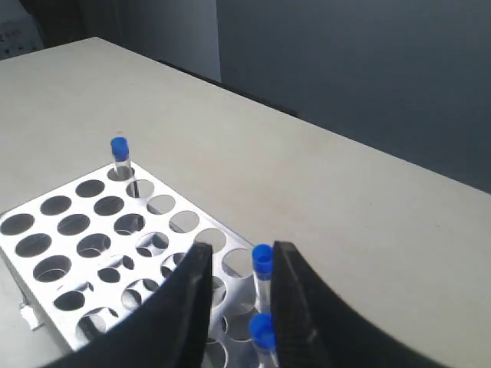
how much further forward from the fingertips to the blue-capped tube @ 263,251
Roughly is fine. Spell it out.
Two inches
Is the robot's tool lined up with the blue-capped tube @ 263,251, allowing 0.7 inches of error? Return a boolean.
False
